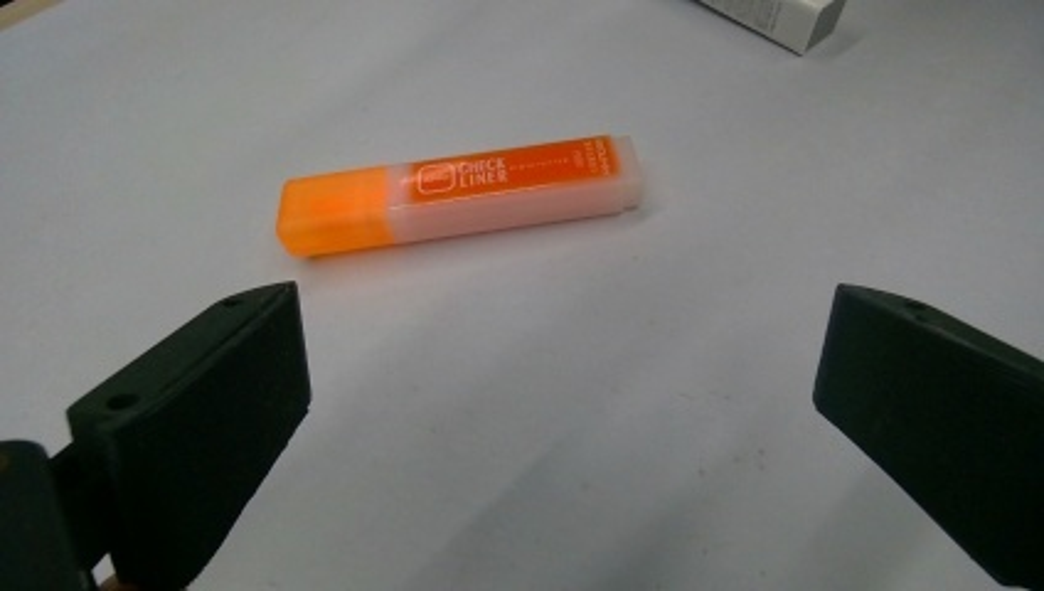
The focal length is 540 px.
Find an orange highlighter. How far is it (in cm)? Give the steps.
Location: (382, 205)
Endpoints: (280, 220), (638, 169)
Size in the image = sqrt((638 - 280)^2 + (220 - 169)^2) = 362 px
Physical size ≈ 11.5 cm
Distance = focal length * physical size / size in the image = 540 * 11.5 / 362 = 17.2 cm
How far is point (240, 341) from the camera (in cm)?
7.1
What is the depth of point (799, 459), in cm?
13.2
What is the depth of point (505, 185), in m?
0.168
